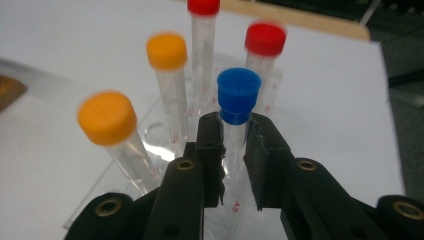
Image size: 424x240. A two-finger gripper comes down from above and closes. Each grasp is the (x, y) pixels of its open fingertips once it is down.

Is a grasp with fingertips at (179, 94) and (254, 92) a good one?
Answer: No

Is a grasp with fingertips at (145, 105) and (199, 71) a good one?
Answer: Yes

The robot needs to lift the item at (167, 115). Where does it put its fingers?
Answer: [[136, 92], [208, 89]]

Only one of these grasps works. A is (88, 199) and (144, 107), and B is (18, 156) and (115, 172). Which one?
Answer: A

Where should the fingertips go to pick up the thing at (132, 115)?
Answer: [[83, 144], [169, 152]]

